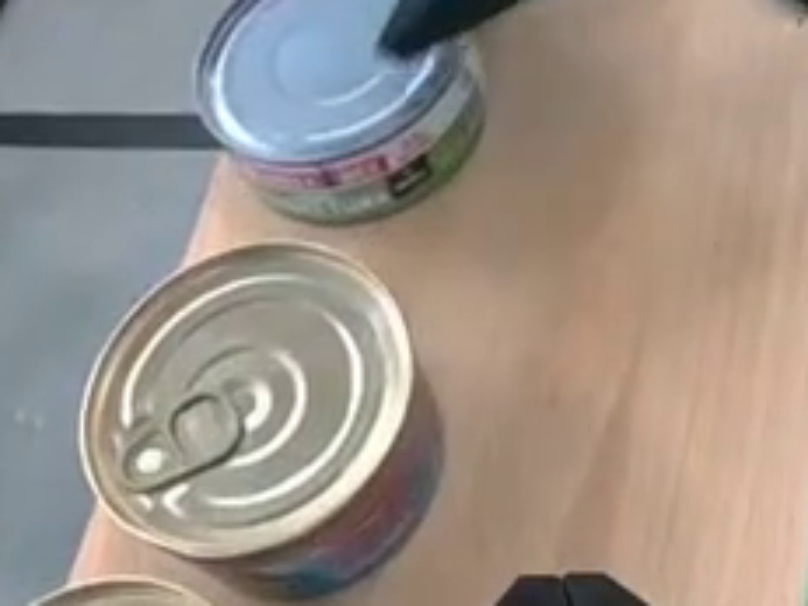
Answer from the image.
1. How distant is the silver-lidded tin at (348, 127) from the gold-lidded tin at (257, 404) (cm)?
8.6 cm
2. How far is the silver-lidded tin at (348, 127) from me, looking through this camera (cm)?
30.6 cm
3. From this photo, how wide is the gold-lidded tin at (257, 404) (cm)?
8.9 cm
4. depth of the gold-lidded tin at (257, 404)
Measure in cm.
26.9 cm
